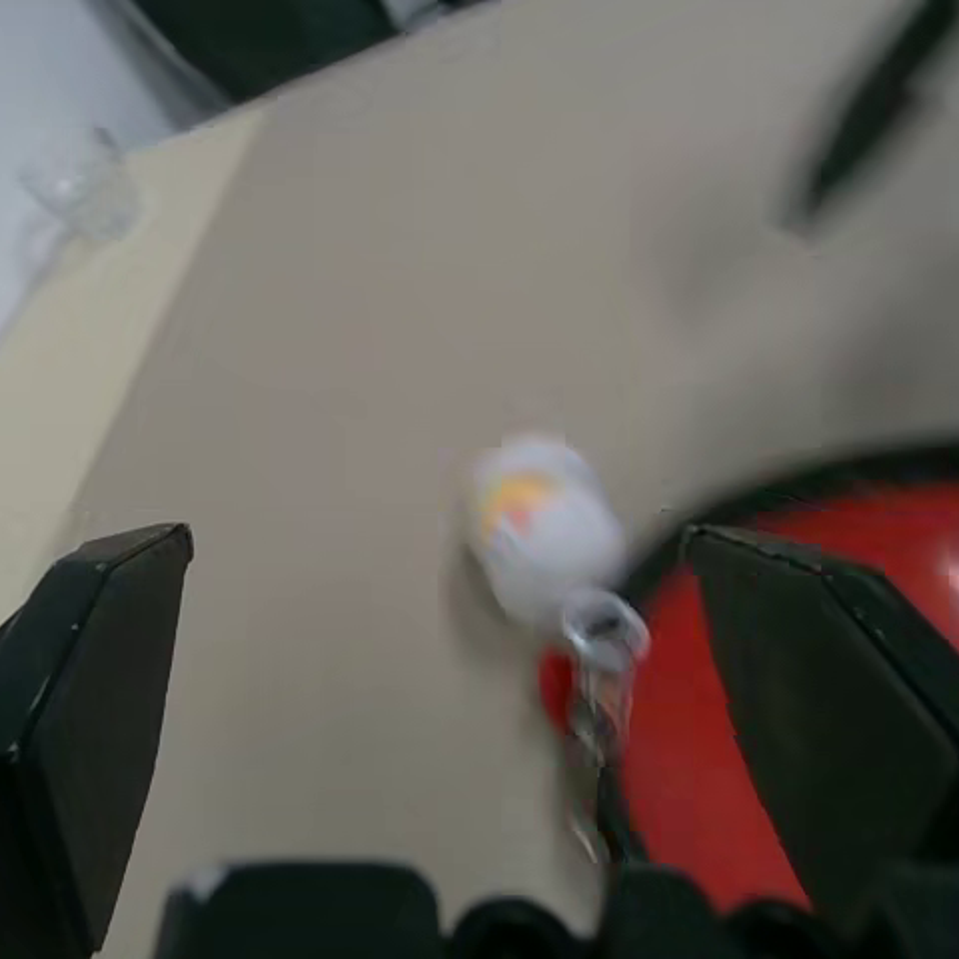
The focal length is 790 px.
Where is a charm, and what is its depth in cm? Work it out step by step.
Position in the image: (540, 528)
Edge pixels: (478, 561), (607, 497)
Span in pixels = √((607 − 478)² + (561 − 497)²) = 144 px
Physical span ≈ 4.6 cm
Distance from the camera = focal length × physical span ÷ span in pixels = 790 × 4.6 ÷ 144 = 25.2 cm
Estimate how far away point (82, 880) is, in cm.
6.6
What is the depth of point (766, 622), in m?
0.08
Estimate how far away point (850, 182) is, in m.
0.21
